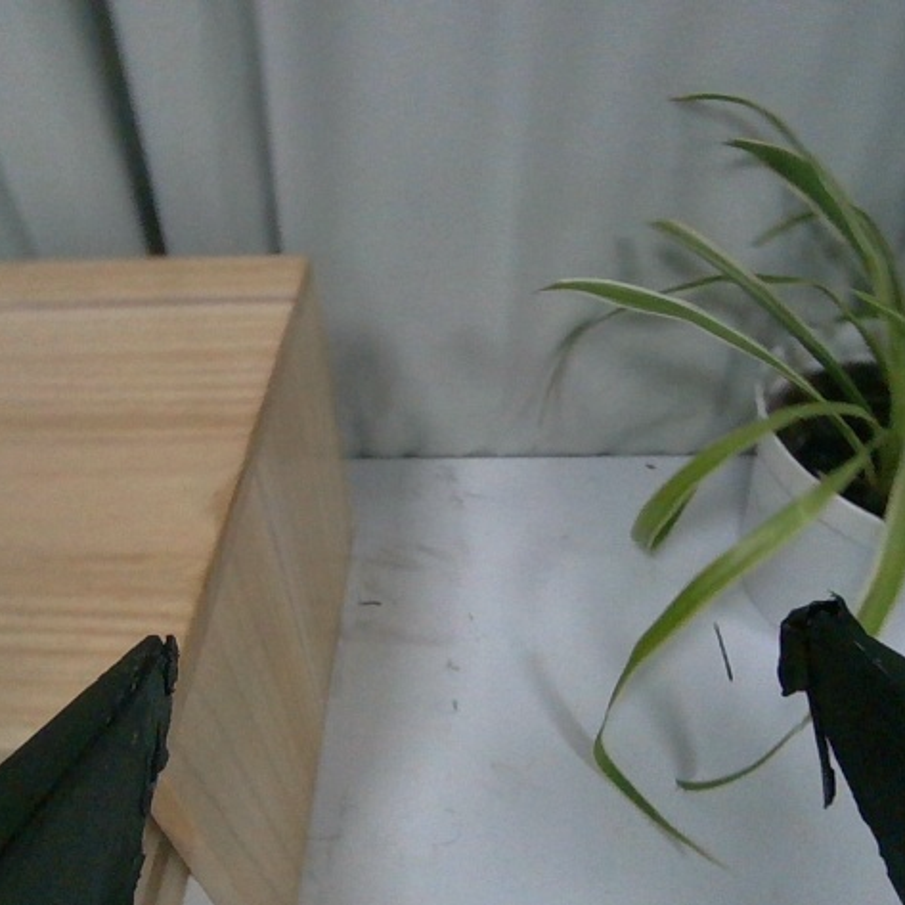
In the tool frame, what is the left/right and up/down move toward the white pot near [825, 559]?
right 21cm and down 16cm
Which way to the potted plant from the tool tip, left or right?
right
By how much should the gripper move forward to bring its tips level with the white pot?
23cm
